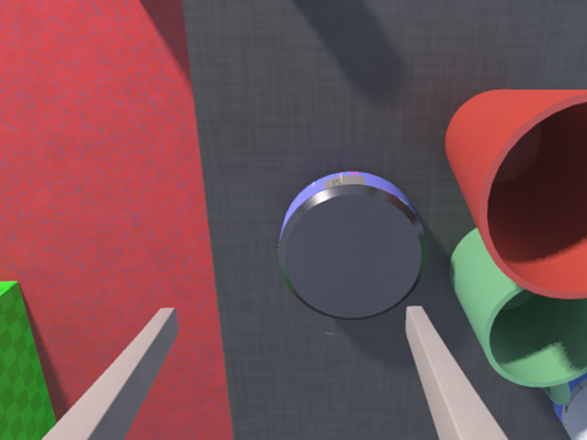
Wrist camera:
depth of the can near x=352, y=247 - 279 mm
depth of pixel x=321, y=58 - 277 mm
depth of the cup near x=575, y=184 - 245 mm
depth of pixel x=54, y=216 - 1276 mm
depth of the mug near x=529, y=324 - 301 mm
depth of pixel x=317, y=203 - 271 mm
